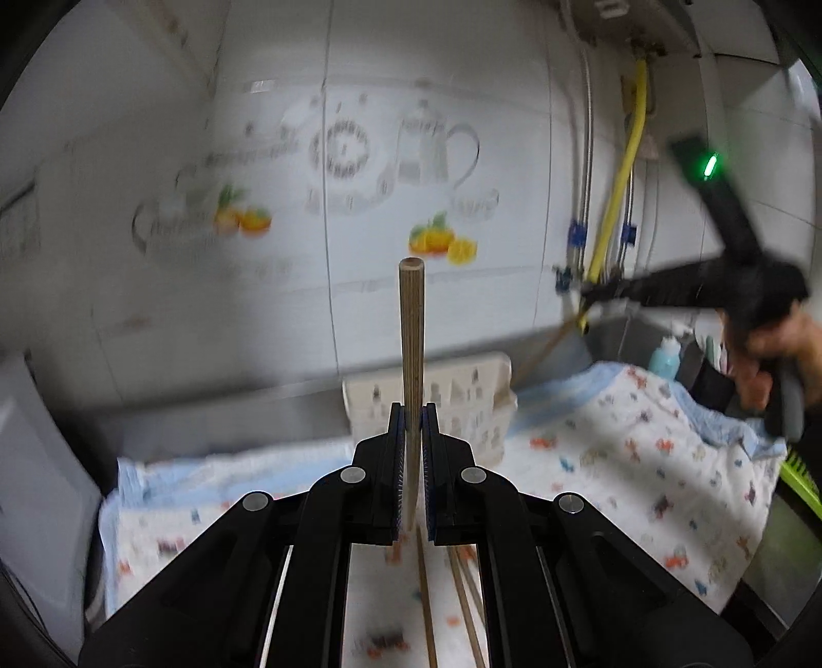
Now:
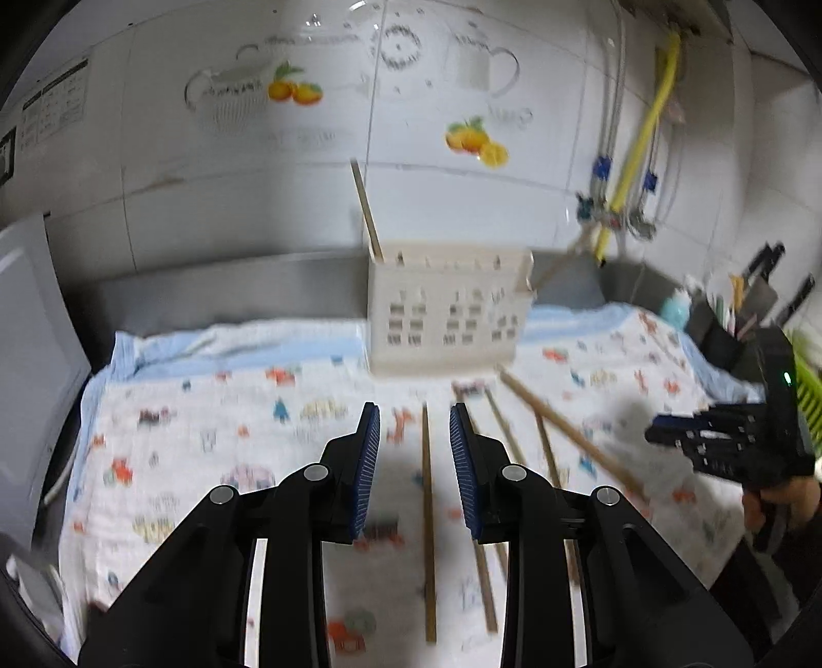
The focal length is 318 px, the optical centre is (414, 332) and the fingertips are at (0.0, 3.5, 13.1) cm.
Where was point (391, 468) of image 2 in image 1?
[392, 586]
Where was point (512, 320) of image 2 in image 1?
[495, 431]
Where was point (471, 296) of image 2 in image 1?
[451, 423]
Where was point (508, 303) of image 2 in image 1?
[488, 420]
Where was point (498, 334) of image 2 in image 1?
[482, 445]
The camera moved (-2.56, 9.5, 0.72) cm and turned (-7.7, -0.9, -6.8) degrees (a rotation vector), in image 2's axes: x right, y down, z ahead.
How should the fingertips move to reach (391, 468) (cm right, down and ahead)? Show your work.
Same point in image 1: (392, 586)
Lens distortion: too large to triangulate
Estimated depth ≈ 26.7 cm
Right of the camera ≈ -2.1 cm
Down from the camera ≈ 12.2 cm
Offset = (right, down, depth) − fingertips = (-2.1, 12.2, 26.7) − (0.0, 3.5, 13.1) = (-2.1, 8.7, 13.6) cm
Is that point where the fingertips would close? no
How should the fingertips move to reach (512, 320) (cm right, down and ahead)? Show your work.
Same point in image 1: (495, 431)
Lens distortion: too large to triangulate
Estimated depth ≈ 36.5 cm
Right of the camera ≈ 11.7 cm
Down from the camera ≈ -1.5 cm
Offset = (right, down, depth) − fingertips = (11.7, -1.5, 36.5) − (0.0, 3.5, 13.1) = (11.7, -5.0, 23.4) cm
Is that point where the fingertips would close? no
